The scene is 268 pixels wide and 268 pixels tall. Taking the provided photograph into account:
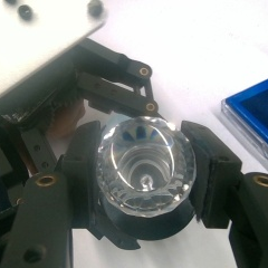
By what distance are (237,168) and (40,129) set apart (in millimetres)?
102

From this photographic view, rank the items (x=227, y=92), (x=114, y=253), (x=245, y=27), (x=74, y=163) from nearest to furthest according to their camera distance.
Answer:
(x=74, y=163) < (x=114, y=253) < (x=227, y=92) < (x=245, y=27)

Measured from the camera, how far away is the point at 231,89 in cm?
23.6

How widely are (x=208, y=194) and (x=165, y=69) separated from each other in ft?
0.699

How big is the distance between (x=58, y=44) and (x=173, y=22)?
0.922ft

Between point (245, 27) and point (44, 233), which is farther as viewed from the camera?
point (245, 27)

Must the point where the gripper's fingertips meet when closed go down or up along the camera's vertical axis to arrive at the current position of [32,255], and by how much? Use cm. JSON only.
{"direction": "down", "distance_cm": 1.9}

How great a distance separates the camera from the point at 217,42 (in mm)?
282

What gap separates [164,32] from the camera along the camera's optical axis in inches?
12.43

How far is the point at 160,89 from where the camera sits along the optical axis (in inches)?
10.14

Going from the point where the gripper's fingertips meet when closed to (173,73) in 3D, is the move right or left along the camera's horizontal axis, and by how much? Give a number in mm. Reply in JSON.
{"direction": "right", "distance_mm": 40}

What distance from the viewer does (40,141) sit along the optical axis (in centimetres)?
13.0

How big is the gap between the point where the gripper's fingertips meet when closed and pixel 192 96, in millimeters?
147

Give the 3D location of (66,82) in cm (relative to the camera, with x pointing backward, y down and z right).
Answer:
(-13.3, -2.9, -3.8)

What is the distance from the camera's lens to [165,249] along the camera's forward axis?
16.6 centimetres

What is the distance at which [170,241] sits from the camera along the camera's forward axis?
168 mm

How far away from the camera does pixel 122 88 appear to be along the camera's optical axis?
0.144m

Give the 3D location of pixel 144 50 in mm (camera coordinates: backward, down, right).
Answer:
(-303, -104, 13)

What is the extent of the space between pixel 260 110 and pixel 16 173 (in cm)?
18.4

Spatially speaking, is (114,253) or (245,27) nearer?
(114,253)

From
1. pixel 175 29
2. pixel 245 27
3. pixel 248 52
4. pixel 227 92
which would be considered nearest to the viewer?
pixel 227 92

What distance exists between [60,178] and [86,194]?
0.034 feet

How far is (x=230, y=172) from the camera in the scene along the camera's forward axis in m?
0.077

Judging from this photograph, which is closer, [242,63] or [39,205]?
[39,205]

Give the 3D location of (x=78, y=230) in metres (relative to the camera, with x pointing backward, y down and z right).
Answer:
(-0.186, 0.075, -0.043)

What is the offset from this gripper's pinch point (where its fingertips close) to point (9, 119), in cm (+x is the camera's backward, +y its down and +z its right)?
(-0.9, -1.4, -6.7)
